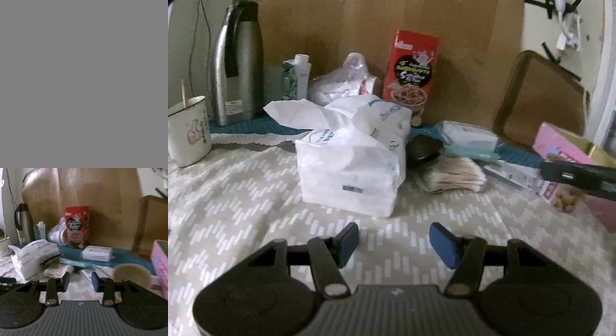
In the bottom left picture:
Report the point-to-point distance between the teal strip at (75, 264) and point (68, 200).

Approx. 35.6 centimetres

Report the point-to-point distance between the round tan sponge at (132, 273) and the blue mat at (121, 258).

Approx. 16.3 centimetres

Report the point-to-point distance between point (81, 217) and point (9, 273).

Approx. 33.2 centimetres

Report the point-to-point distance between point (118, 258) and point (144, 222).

Approx. 20.2 centimetres

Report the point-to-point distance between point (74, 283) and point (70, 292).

Approx. 2.8 centimetres

